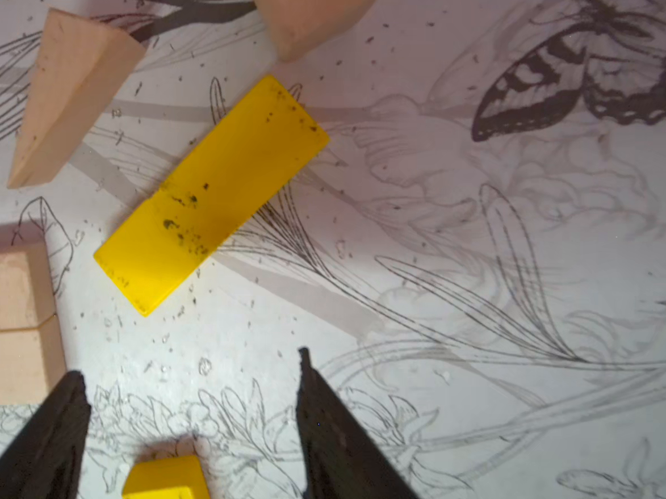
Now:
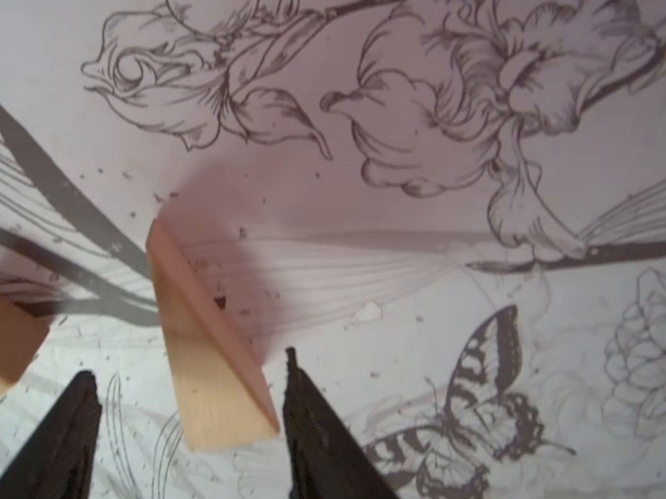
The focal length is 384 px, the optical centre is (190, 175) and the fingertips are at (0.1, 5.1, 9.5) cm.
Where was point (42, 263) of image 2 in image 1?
out of view
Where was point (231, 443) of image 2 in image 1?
[328, 19]
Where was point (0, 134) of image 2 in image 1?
out of view
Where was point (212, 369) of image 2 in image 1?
out of view
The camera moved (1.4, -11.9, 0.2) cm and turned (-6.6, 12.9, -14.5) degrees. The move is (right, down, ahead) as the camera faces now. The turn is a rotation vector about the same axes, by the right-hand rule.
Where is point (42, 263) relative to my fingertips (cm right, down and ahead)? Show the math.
In image 1: out of view, so can't triangulate
Depth: about 13.2 cm
Right of the camera: about -5.1 cm
Down from the camera: about 2.8 cm
Offset = (right, down, depth) - fingertips = (-5.1, 2.8, 13.2) - (0.1, 5.1, 9.5) = (-5.2, -2.3, 3.7) cm
Between the fingers? no
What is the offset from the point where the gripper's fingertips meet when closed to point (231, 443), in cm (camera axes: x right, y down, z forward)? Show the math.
In image 1: (328, 19)
Lens distortion: small
With the camera's turn undone = (328, 19) rotated by (6.6, -12.9, 14.5) degrees = (280, 6)
Parallax in y = 6 - 443 = -437 px
Pixels from centre = 6 - 175 = -169 px
Depth = (focal length * move down - pixels from centre * move ahead) / parallax = (384 * (-11.9) - (-169) * 0.2) / (-437) = (-4569.6 - (-33.8)) / (-437) = -4535.8 / (-437) = 10.4 cm
Right of the camera: about 1.1 cm
Down from the camera: about 6.8 cm
Offset = (right, down, depth) - fingertips = (1.1, 6.8, 10.4) - (0.1, 5.1, 9.5) = (1.0, 1.7, 0.9) cm
Between the fingers? no
